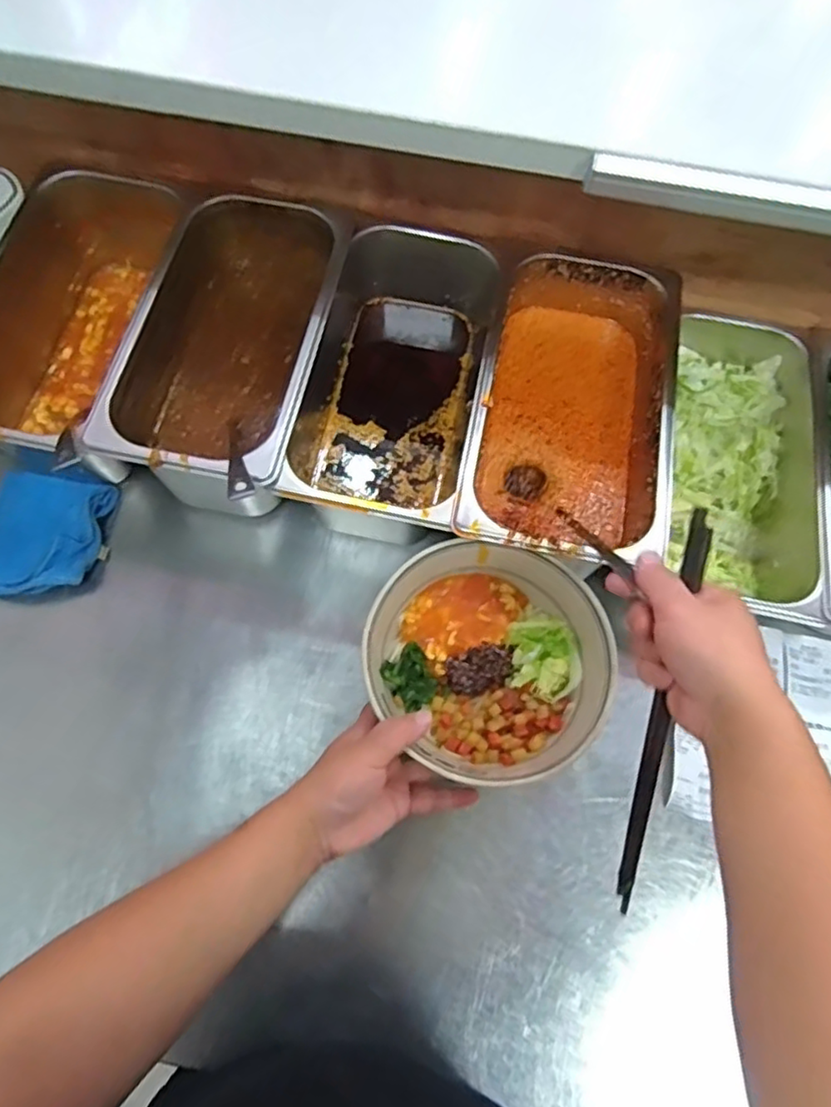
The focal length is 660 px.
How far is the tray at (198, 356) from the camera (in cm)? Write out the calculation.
Edge pixels: (260, 198), (184, 503)
Real size ≈ 31.7 cm
Size in pixels = sqrt((260 - 184)^2 + (503 - 198)^2) = 314 px
Depth = focal length * real size / size in pixels = 660 * 31.7 / 314 = 66.6 cm
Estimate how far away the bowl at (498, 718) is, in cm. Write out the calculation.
Edge pixels: (360, 660), (617, 660)
Real size ≈ 21.1 cm
Size in pixels = 617 - 360 = 257 px
Depth = focal length * real size / size in pixels = 660 * 21.1 / 257 = 54.2 cm
